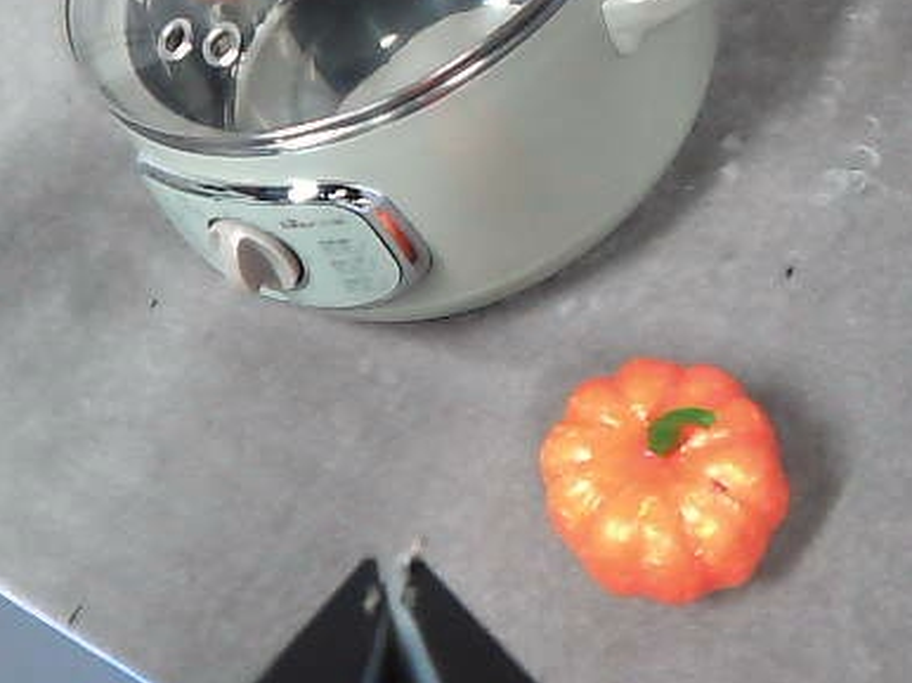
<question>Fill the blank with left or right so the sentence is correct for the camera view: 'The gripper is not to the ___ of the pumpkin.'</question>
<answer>right</answer>
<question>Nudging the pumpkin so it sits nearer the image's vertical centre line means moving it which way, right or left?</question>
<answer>left</answer>
